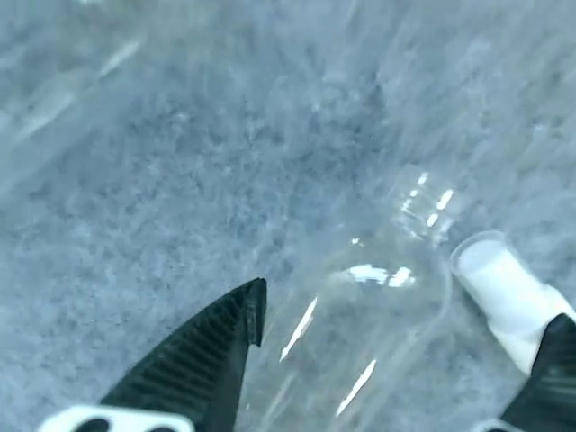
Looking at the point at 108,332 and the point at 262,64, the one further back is the point at 108,332.
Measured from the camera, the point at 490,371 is 134 millimeters away.
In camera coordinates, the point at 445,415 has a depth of 141 millimeters.
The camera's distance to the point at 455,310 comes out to 130 millimeters.
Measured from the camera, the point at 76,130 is 132 millimeters away.
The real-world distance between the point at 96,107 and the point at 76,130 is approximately 11 millimeters.
